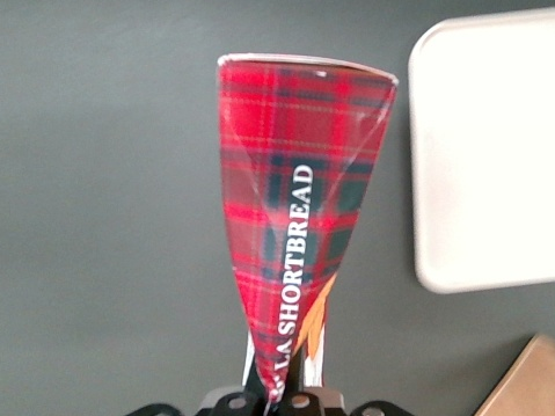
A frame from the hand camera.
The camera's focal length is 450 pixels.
Q1. Which is more close to camera, the point at (5, 172) or the point at (88, 404)?
A1. the point at (5, 172)

Q2. Compute the depth of the point at (57, 187) in camera coordinates. Answer in centimeters. No need to be exact. Spell it out.
A2. forty-six centimetres

Q3. Work out how far the point at (198, 328) is from the camera's viewpoint. Answer in centimeters. No need to be exact. Spell it out.
A3. fifty centimetres

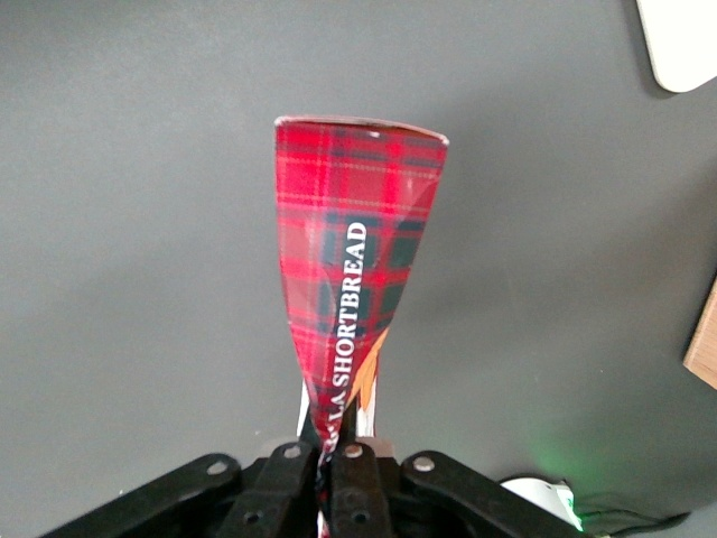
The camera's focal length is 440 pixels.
Q4. Which is more close to camera, the point at (542, 427) or the point at (520, 132)?
A4. the point at (520, 132)

Q5. Compute the depth of the point at (583, 358) in camera coordinates. Answer in centimeters. No need to be exact. Spell it out.
A5. sixty centimetres

Q6. Work out how far the point at (565, 476) is from the camera's viewpoint. Answer in centimeters. No need to be exact. Spell it out.
A6. sixty-nine centimetres

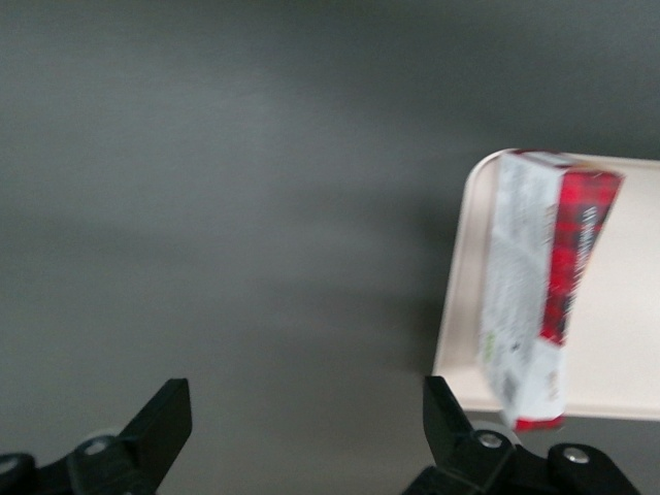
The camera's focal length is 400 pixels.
Q7. Compute the depth of the point at (349, 319) in camera coordinates. Answer in centimeters. No need to be exact. Spell it out.
A7. forty centimetres

Q8. Work out how far the point at (497, 228) is from the camera's viewpoint. Answer in centimeters. No need to be exact. Spell it out.
A8. thirty-six centimetres

